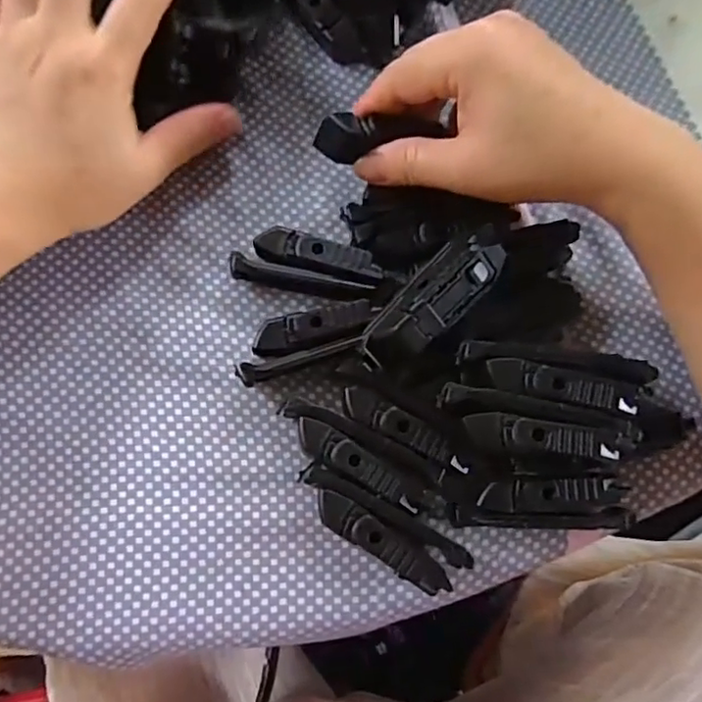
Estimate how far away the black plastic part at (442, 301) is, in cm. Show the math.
Edges: (496, 242), (376, 367)
Physical span ≈ 7.2 cm
Apparent span = sqrt((496 - 376)^2 + (367 - 242)^2) = 173 px
Focal length ≈ 610 px
Distance from the camera = focal length * physical span / apparent span = 610 * 7.2 / 173 = 25.4 cm
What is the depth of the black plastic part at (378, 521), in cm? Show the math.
Edges: (308, 467), (470, 568)
Physical span ≈ 8.2 cm
Apparent span = sqrt((470 - 308)^2 + (568 - 467)^2) = 191 px
Distance from the camera = focal length * physical span / apparent span = 610 * 8.2 / 191 = 26.2 cm
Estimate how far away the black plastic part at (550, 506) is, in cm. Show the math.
Edges: (449, 503), (627, 503)
Physical span ≈ 7.8 cm
Apparent span = 627 - 449 = 178 px
Distance from the camera = focal length * physical span / apparent span = 610 * 7.8 / 178 = 26.7 cm
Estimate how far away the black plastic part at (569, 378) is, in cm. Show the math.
Edges: (458, 359), (651, 390)
Physical span ≈ 7.9 cm
Apparent span = sqrt((651 - 458)^2 + (390 - 359)^2) = 195 px
Distance from the camera = focal length * physical span / apparent span = 610 * 7.9 / 195 = 24.7 cm
